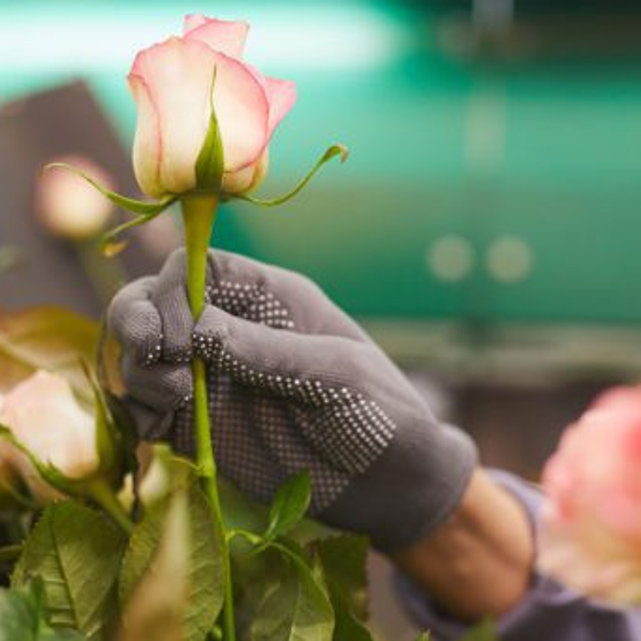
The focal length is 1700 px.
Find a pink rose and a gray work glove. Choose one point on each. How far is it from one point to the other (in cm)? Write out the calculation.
Pink rose: at (190, 108), depth ≈ 50.7 cm
Gray work glove: at (288, 397), depth ≈ 60.2 cm
Offset across the image ≈ 9.5 cm
Depth offset = 60.2 − 50.7 = 9.5 cm
Total distance = √(offset across the image² + depth offset²) = √(9.5² + 9.5²) = 13.4 cm
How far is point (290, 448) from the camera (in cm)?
62.7
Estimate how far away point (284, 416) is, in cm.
62.0
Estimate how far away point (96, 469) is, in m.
0.56
